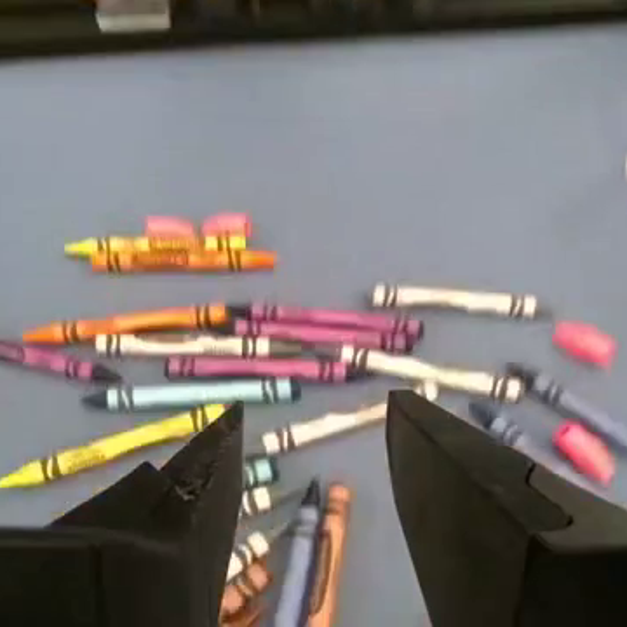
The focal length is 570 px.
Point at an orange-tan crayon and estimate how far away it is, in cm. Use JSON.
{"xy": [201, 316], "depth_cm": 26.1}
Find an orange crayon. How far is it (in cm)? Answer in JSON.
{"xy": [337, 514], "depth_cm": 21.0}
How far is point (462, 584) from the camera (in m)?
0.074
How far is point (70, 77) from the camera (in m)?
0.381
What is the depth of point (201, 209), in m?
0.308
